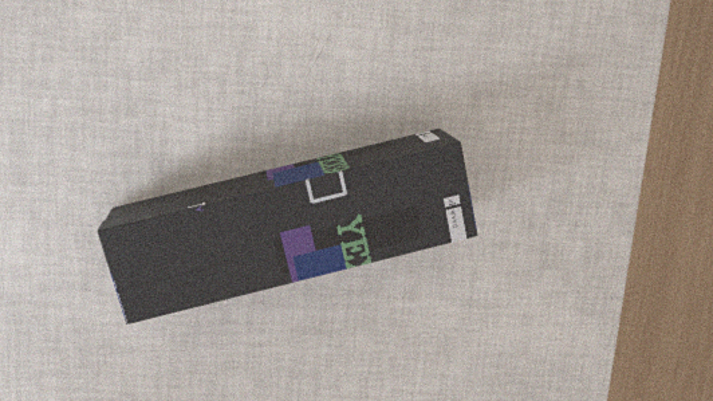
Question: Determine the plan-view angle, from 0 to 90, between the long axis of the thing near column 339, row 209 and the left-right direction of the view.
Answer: 12°.

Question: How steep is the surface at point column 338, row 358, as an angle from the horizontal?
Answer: 0°.

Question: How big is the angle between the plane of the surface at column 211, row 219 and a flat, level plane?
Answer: 0°.

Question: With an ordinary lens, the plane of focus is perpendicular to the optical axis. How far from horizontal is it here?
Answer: 17°.

